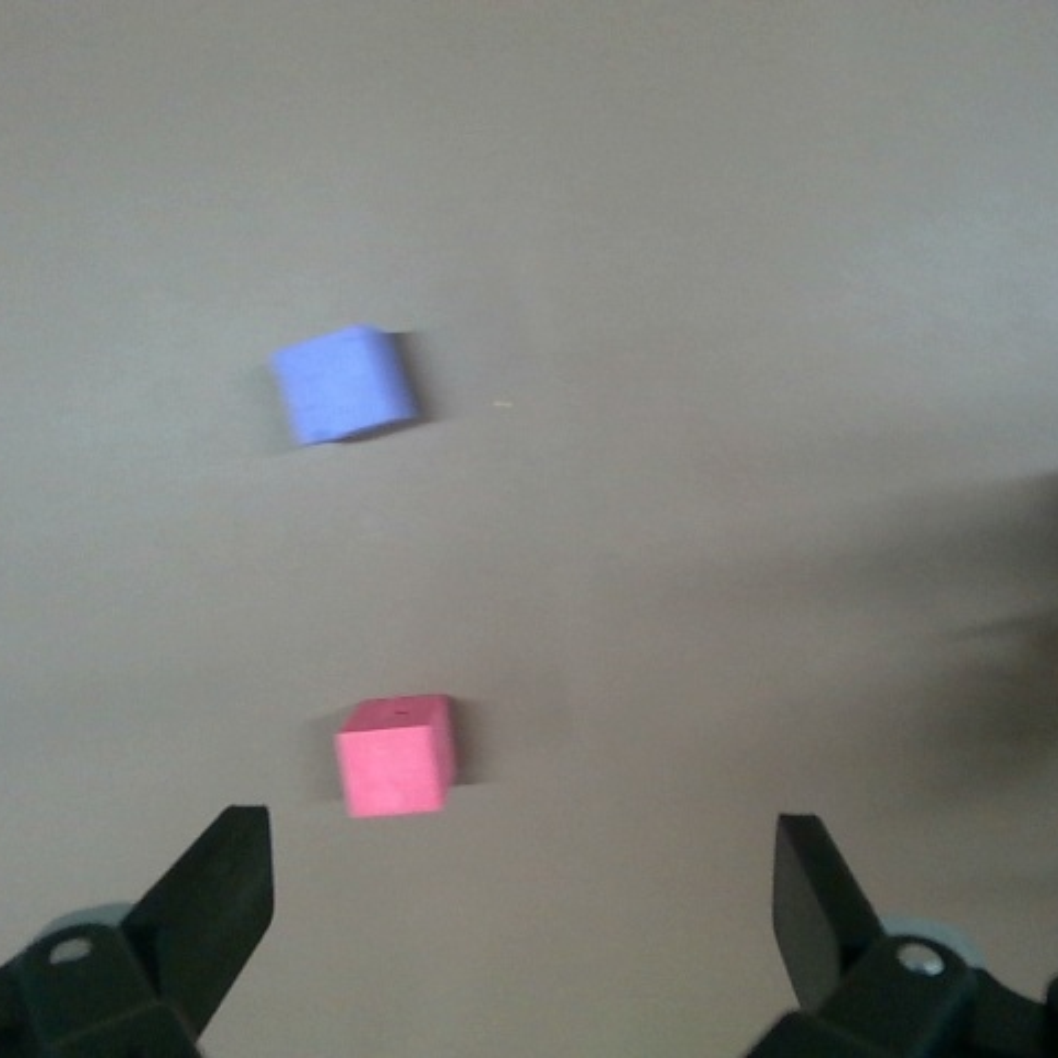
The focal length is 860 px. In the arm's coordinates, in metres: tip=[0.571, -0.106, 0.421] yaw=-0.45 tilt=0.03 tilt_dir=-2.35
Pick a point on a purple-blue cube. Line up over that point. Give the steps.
Purple-blue cube: pixel (342, 380)
Where the gripper would land: (569, 558)
Gap right in the image: about -0.132 m
Gap up in the image: about 0.119 m
Image right, in the arm's axes = (cos(yaw), sin(yaw)) = (cos(-0.45), sin(-0.45)) = (0.900, -0.435)
Image up, in the arm's axes = (-sin(yaw), cos(yaw)) = (0.435, 0.900)
Move = gap right * image right + gap up * image up = -0.132 * (0.900, -0.435) + 0.119 * (0.435, 0.900) = (-0.067, 0.165) m
New position = tip + move = (0.571, -0.106) + (-0.067, 0.165) = (0.504, 0.059) m
Distance to move = sqrt((-0.067)^2 + 0.165^2) = 0.178 m
Already lined up (within 0.02 m)? 0.178 >= 0.02, so no
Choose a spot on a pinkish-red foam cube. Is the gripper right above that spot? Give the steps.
Pinkish-red foam cube: pixel (397, 739)
Where the gripper would land: (569, 558)
Gap right in the image: about -0.111 m
Gap up in the image: about -0.108 m
Image right, in the arm's axes = (cos(yaw), sin(yaw)) = (cos(-0.45), sin(-0.45)) = (0.900, -0.435)
Image up, in the arm's axes = (-sin(yaw), cos(yaw)) = (0.435, 0.900)
Move = gap right * image right + gap up * image up = -0.111 * (0.900, -0.435) + (-0.108) * (0.435, 0.900) = (-0.147, -0.049) m
New position = tip + move = (0.571, -0.106) + (-0.147, -0.049) = (0.424, -0.155) m
Distance to move = sqrt((-0.147)^2 + (-0.049)^2) = 0.155 m
Lined up (within 0.02 m)? 0.155 >= 0.02, so no
